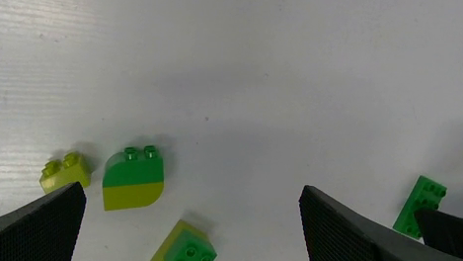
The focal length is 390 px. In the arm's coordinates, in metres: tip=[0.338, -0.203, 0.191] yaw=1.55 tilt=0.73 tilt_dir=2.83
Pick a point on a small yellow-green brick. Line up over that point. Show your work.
Small yellow-green brick: at (62, 170)
Going straight down, the gripper lands at: (146, 126)
Error right in the image ≈ -0.064 m
Error up in the image ≈ -0.028 m
Image right, in the arm's axes = (cos(yaw), sin(yaw)) = (cos(1.55), sin(1.55)) = (0.021, 1.000)
Image up, in the arm's axes = (-sin(yaw), cos(yaw)) = (-1.000, 0.021)
Move = error right × image right + error up × image up = -0.064 × (0.021, 1.000) + (-0.028) × (-1.000, 0.021) = (0.027, -0.065) m
Goal = tip + move = (0.338, -0.203) + (0.027, -0.065) = (0.365, -0.268) m
Length of the move = √(0.027² + (-0.065)²) = 0.070 m
Lined up to begin with (within 0.02 m)? 0.070 ≥ 0.02, so no
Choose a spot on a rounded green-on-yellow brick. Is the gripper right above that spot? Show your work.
Rounded green-on-yellow brick: at (133, 179)
Going straight down, the gripper lands at: (146, 126)
Error right in the image ≈ -0.013 m
Error up in the image ≈ -0.037 m
Image right, in the arm's axes = (cos(yaw), sin(yaw)) = (cos(1.55), sin(1.55)) = (0.021, 1.000)
Image up, in the arm's axes = (-sin(yaw), cos(yaw)) = (-1.000, 0.021)
Move = error right × image right + error up × image up = -0.013 × (0.021, 1.000) + (-0.037) × (-1.000, 0.021) = (0.037, -0.014) m
Goal = tip + move = (0.338, -0.203) + (0.037, -0.014) = (0.375, -0.217) m
Length of the move = √(0.037² + (-0.014)²) = 0.040 m
Lined up (within 0.02 m)? 0.040 ≥ 0.02, so no
